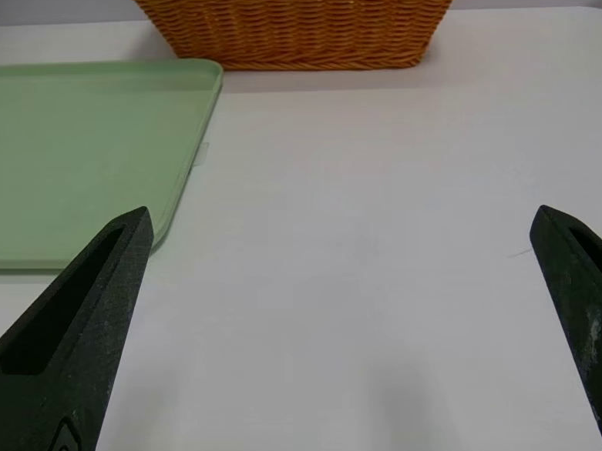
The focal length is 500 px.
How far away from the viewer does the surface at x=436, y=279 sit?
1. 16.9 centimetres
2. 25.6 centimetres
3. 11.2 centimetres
2.
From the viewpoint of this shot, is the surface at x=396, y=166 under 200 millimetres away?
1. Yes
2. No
2.
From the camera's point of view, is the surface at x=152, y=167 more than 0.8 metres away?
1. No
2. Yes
1.
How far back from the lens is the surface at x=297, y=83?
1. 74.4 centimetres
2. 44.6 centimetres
2.
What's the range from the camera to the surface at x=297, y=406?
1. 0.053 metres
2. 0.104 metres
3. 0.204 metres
3.
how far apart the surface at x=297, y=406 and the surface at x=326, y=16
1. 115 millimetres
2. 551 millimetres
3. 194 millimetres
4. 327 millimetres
4.
